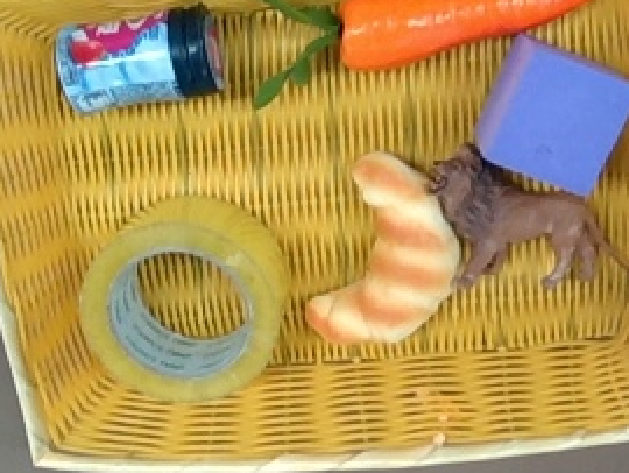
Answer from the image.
the point at 161,313 distance from viewpoint (mm) = 570
depth of the basket at pixel 343,460 (mm) = 516
the point at 166,229 depth from viewpoint (mm) = 499
farther from lens, the point at 124,217 or the point at 154,78 = point at 124,217
sensor-to-point at 19,278 distance (mm) = 526
the point at 133,357 range from camera (mm) = 533
